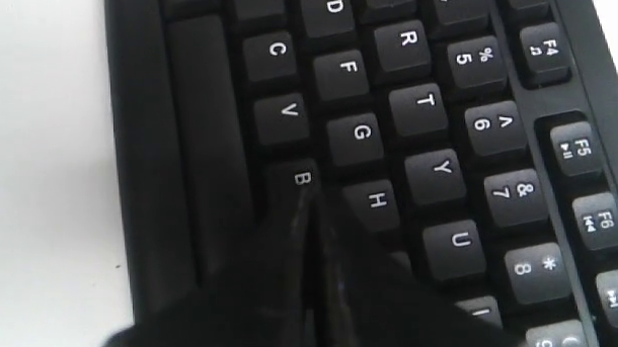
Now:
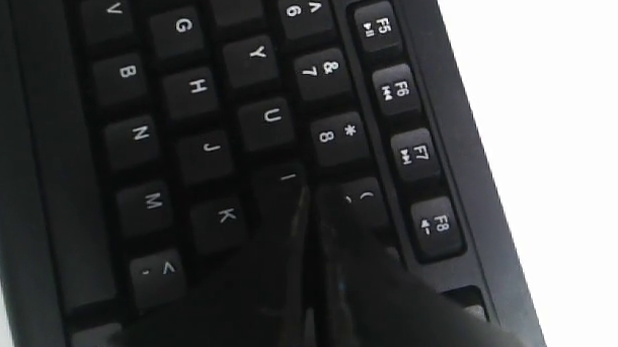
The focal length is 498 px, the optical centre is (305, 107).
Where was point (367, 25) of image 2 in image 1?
[564, 146]
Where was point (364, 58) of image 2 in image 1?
[560, 181]
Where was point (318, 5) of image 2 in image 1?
[509, 120]
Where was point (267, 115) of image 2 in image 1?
[456, 239]
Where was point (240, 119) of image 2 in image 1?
[425, 241]
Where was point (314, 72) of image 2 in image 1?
[506, 194]
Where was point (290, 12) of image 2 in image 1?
[478, 125]
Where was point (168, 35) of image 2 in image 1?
[346, 142]
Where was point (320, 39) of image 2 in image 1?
[510, 156]
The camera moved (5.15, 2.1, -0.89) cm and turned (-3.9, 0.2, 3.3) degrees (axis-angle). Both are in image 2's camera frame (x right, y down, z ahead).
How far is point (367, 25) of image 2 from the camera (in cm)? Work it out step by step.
Same point in image 1: (564, 146)
Lens distortion: small
Without the rotation = (564, 146) rotated by (3.9, -0.2, -3.3) degrees = (562, 97)
Shift in x = 562 - 367 = 195 px
Pixels from centre = 562 - 305 = 257 px
Depth = (focal length · move right - pixels from centre · move ahead) / shift = (498 · 5.15 - 257 · (-0.89)) / 195 = (2564.7 - (-228.73)) / 195 = 2793.43 / 195 = 14.3 cm
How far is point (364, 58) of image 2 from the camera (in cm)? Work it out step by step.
Same point in image 1: (560, 181)
Lens distortion: small
Without the rotation = (560, 181) rotated by (3.9, -0.2, -3.3) degrees = (559, 132)
Shift in x = 559 - 364 = 195 px
Pixels from centre = 559 - 305 = 254 px
Depth = (focal length · move right - pixels from centre · move ahead) / shift = (498 · 5.15 - 254 · (-0.89)) / 195 = (2564.7 - (-226.06)) / 195 = 2790.76 / 195 = 14.3 cm
